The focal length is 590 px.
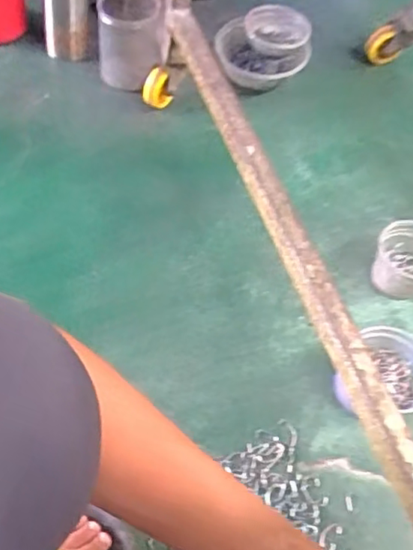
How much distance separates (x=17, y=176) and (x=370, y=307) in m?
0.61

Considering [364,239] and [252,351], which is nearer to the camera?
[252,351]

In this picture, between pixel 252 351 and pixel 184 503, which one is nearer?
pixel 184 503

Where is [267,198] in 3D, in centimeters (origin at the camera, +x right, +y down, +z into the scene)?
(7.4, -9.4, 75.5)

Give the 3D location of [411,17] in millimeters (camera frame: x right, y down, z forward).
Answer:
(375, -474, 1175)

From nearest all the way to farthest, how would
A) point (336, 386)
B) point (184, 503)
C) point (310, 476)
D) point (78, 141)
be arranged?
point (184, 503) < point (310, 476) < point (336, 386) < point (78, 141)

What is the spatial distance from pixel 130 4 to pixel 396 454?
88.6 centimetres

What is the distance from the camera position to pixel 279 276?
0.89m

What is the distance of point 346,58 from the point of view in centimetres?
127.6

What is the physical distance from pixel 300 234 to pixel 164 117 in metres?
0.45

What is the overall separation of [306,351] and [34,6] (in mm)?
885

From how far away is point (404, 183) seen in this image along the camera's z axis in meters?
1.05

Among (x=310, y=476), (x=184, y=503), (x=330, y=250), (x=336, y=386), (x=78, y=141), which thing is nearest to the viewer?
(x=184, y=503)

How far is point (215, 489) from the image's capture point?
1.216 feet

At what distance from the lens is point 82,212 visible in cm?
94.2

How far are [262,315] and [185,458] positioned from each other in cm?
48.4

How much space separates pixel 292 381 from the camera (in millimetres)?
798

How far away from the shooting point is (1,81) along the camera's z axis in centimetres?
106.5

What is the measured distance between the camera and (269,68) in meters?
1.13

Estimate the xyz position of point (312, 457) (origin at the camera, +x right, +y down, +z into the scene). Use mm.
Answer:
(133, 230, 737)

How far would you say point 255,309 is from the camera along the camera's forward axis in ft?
2.83

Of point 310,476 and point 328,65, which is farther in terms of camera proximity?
point 328,65

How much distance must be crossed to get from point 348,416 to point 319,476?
9.5cm
